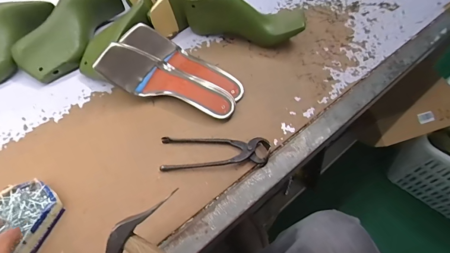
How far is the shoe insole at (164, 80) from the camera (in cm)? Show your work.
Endpoints: (100, 55), (230, 115)
Real size ≈ 25.0 cm
Size in pixels = √((230 − 100)² + (115 − 55)²) = 143 px
Focal length ≈ 280 px
Distance from the camera = focal length × real size / size in pixels = 280 × 25.0 / 143 = 49.0 cm
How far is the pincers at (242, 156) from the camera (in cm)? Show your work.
Endpoints: (162, 143), (269, 143)
Real size ≈ 16.8 cm
Size in pixels = 269 − 162 = 107 px
Distance from the camera = focal length × real size / size in pixels = 280 × 16.8 / 107 = 44.0 cm
